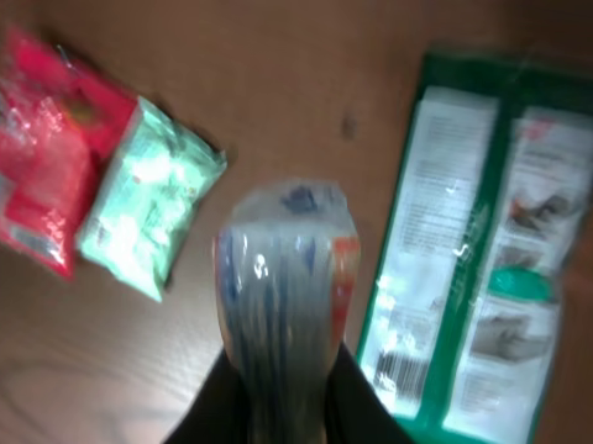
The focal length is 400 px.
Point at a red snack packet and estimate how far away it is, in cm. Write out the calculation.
Location: (59, 116)
Edges: (6, 244), (75, 63)
Size in pixels = sqrt((75 - 6)^2 + (244 - 63)^2) = 194 px
Real size ≈ 15.7 cm
Distance from the camera = focal length * real size / size in pixels = 400 * 15.7 / 194 = 32.4 cm
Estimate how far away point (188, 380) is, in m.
0.336
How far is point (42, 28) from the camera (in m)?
0.343
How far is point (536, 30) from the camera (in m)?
0.298
